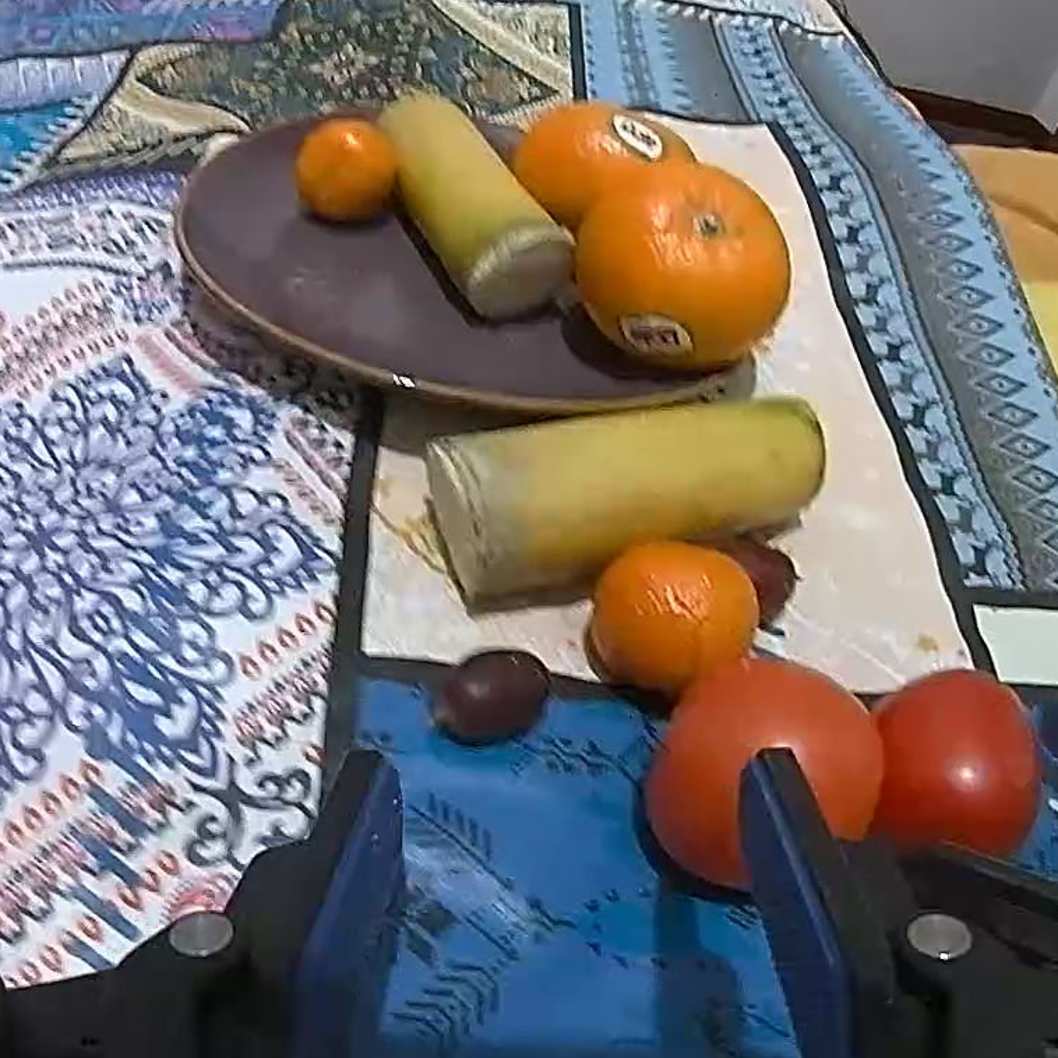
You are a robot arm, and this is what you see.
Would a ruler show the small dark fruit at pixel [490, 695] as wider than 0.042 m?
no

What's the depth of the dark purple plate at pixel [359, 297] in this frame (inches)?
9.5 in

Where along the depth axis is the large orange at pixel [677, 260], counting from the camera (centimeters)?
21.9 cm

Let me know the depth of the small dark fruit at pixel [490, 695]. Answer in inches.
6.7 in

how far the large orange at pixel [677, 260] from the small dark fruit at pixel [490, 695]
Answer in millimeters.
126 mm

